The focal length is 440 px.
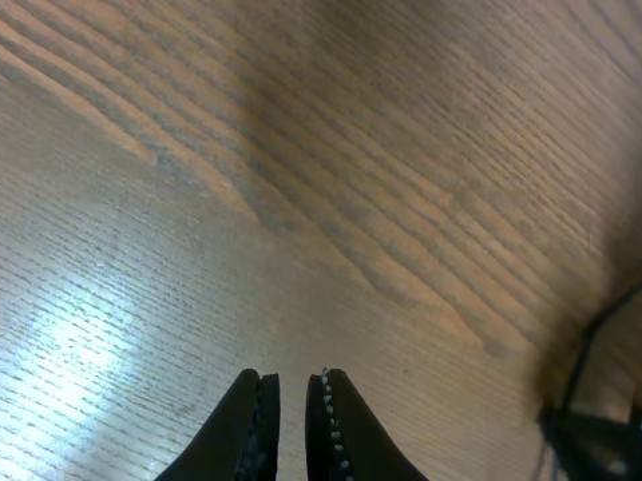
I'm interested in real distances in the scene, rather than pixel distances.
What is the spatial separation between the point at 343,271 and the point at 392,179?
5.9 cm

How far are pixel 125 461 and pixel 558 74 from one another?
0.332 meters

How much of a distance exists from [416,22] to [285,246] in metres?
0.141

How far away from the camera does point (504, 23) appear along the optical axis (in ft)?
0.824

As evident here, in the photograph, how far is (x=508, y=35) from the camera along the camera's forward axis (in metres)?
0.253

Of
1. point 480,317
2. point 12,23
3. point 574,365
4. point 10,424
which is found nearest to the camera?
point 12,23

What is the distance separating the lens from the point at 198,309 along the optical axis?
0.746ft

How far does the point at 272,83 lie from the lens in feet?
0.730

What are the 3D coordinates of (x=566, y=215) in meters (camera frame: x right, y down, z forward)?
(0.152, -0.015, 0.279)

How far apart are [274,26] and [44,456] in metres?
0.253

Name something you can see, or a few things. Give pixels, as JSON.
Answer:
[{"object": "dark wire", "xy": [595, 330]}]

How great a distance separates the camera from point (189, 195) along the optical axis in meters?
0.219

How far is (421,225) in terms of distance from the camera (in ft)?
0.834

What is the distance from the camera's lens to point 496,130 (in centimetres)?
25.9

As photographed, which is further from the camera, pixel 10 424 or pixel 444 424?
pixel 444 424

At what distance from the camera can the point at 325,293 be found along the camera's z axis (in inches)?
9.63

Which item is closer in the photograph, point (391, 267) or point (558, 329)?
point (391, 267)

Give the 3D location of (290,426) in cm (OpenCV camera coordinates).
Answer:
(-1.8, 10.8, 25.0)
